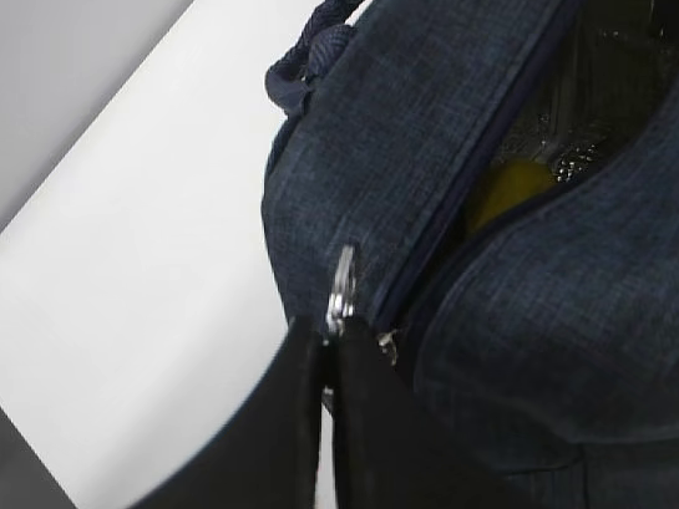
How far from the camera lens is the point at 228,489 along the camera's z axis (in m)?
0.066

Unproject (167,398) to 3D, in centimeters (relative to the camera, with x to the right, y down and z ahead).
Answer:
(-11.9, 10.0, 42.9)

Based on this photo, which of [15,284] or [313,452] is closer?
[313,452]

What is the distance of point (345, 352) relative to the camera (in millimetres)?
100

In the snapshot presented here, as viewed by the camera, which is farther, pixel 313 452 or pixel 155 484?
pixel 155 484

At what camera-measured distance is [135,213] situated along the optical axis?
54.4 centimetres

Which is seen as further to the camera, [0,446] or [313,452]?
[0,446]

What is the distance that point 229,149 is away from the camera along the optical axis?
0.526 metres

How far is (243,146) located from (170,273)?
4.90 inches

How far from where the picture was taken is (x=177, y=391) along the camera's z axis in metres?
0.428

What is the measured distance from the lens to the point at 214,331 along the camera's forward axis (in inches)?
17.26

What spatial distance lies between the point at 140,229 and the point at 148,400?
16.1 centimetres

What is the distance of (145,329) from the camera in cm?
47.0

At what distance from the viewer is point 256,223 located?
471 mm

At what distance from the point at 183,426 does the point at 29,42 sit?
39.2 cm

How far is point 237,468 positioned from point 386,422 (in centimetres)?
2.1

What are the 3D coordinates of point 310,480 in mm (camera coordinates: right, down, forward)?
(-3, 26, 72)
